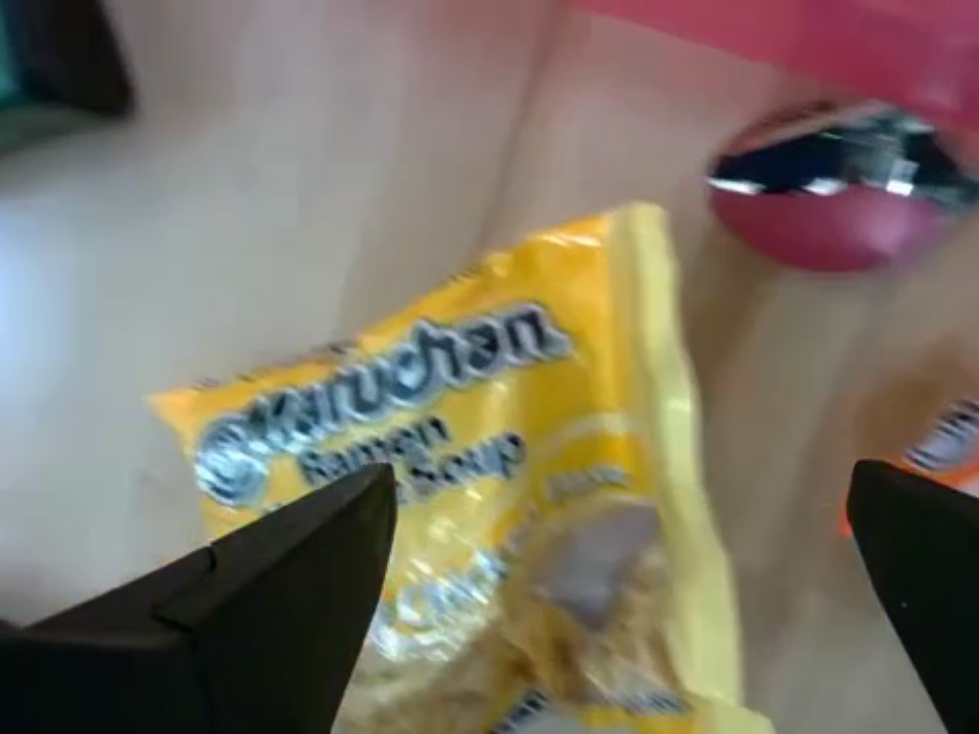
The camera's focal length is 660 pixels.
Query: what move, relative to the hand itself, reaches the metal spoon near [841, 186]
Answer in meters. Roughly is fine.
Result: 0.05 m to the right, then 0.05 m up, then 0.05 m forward
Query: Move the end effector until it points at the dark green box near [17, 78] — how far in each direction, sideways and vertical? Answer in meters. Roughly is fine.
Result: 0.13 m to the left, then 0.07 m up
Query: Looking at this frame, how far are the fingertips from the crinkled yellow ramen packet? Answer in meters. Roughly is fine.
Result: ~0.04 m
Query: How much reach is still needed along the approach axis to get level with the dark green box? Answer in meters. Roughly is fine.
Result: ~0.07 m
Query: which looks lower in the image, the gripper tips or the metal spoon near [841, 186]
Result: the gripper tips
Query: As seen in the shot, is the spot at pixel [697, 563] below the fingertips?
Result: yes
